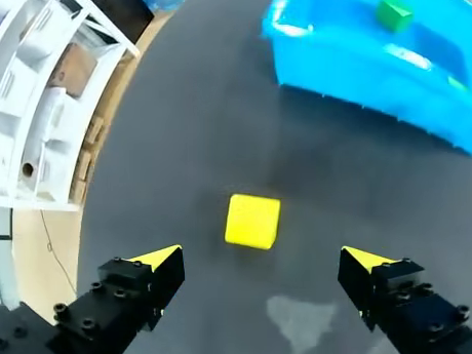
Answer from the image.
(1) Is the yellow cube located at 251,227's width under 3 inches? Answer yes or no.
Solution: Yes.
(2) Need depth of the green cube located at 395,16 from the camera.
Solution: Relative to the camera, the green cube located at 395,16 sits at a depth of 5.7 inches.
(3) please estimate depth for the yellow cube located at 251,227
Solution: The range from the camera to the yellow cube located at 251,227 is 5.2 inches.
